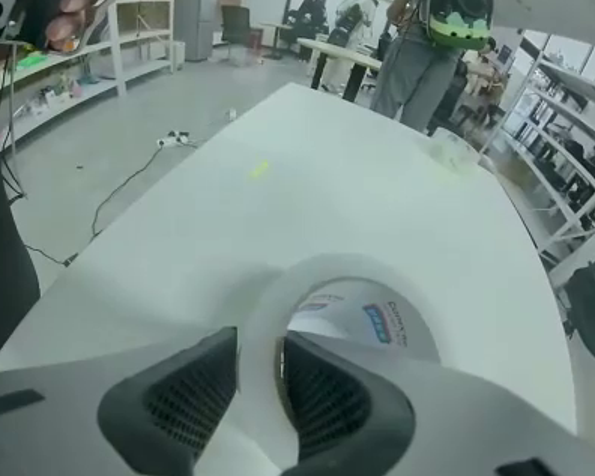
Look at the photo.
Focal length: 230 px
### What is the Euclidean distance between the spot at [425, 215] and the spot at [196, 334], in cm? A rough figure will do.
~29 cm

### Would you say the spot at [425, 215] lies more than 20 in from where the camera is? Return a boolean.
false

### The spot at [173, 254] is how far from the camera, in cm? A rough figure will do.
~15 cm

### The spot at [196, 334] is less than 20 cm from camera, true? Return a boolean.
true

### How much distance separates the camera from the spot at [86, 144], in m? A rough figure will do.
~1.03 m

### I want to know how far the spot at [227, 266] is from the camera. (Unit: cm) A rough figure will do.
~16 cm

